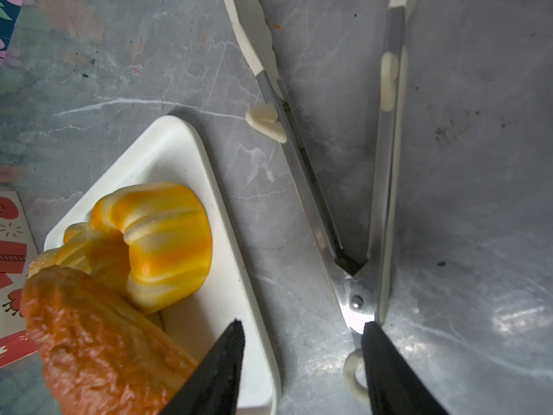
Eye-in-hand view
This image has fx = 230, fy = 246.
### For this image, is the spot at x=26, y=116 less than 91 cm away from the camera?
yes

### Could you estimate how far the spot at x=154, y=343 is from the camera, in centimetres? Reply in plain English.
The depth of the spot at x=154, y=343 is 15.4 cm.

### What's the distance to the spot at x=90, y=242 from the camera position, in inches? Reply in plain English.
Seen from the camera, the spot at x=90, y=242 lies at a depth of 7.2 in.

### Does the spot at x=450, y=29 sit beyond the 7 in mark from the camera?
no

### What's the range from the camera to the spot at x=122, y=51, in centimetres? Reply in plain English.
Relative to the camera, the spot at x=122, y=51 sits at a depth of 23.6 cm.

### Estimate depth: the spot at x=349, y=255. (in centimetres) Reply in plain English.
The z-distance from the camera to the spot at x=349, y=255 is 12.9 cm.

